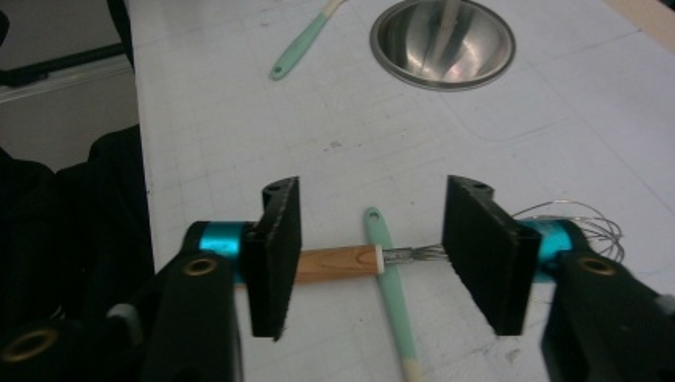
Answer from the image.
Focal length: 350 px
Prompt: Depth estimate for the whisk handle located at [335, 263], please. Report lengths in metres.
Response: approximately 0.227 m

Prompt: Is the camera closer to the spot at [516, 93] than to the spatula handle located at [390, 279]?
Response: no

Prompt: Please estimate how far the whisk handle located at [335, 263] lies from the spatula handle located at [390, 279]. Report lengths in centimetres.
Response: approximately 4.1 cm

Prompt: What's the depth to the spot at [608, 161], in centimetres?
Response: approximately 27.8 cm

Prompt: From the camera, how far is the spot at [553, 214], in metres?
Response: approximately 0.258 m

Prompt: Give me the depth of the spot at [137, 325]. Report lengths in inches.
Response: approximately 2.5 in

